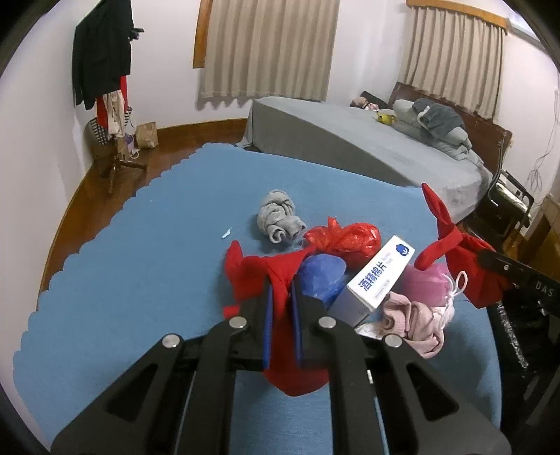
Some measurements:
farther from viewpoint the point at (x=168, y=227) vs the point at (x=437, y=360) - the point at (x=168, y=227)
nearer to lens (the blue table @ (x=140, y=279) / the point at (x=141, y=170)) - the blue table @ (x=140, y=279)
the grey rag @ (x=280, y=215) camera depth - 24.3 cm
Distance (the grey rag @ (x=280, y=215), the point at (x=437, y=360)) - 24.4 cm
front-most of the point at (x=243, y=48), the point at (x=261, y=177) - the point at (x=261, y=177)
the point at (x=362, y=276) distance from viewpoint - 16.1 cm
sensor-to-point at (x=291, y=136) distance - 135.7 cm
3D distance between the point at (x=243, y=48) and the blue table @ (x=140, y=279) - 239.1 cm
